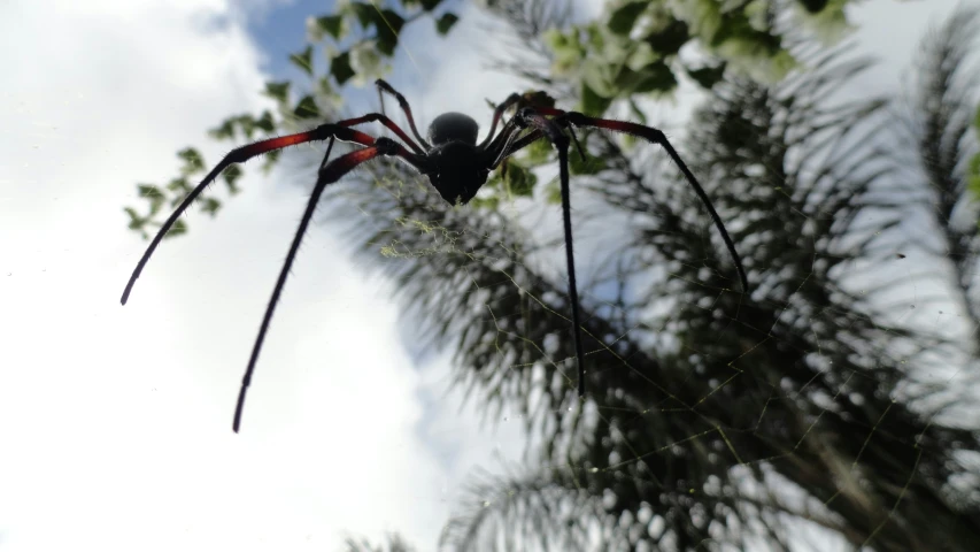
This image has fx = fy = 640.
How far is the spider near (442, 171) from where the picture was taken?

Roughly 10.6 centimeters.

